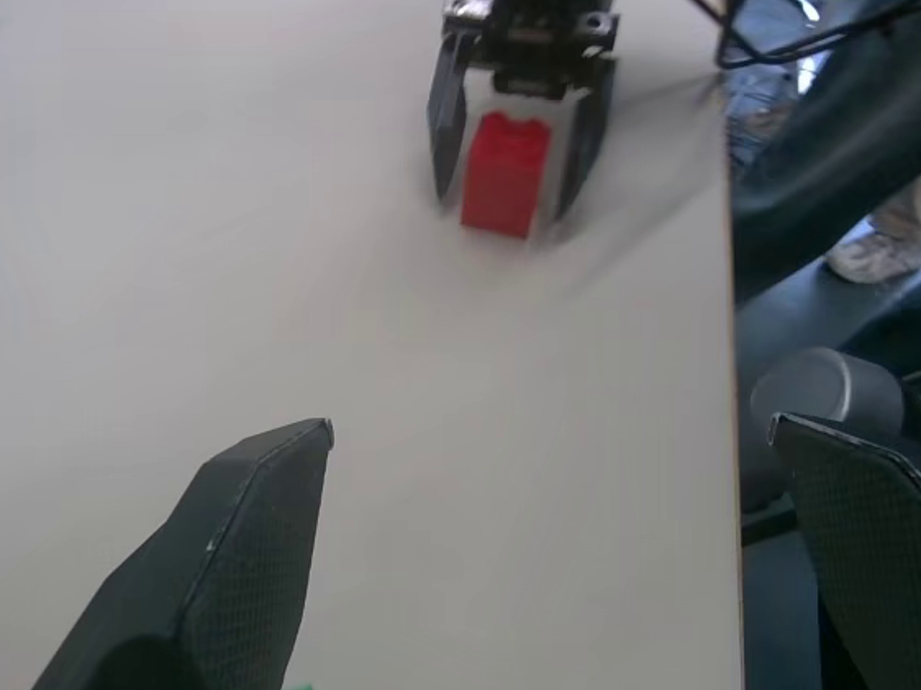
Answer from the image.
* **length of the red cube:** 4.8 centimetres
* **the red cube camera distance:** 27.3 centimetres
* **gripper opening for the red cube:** 3.1 centimetres
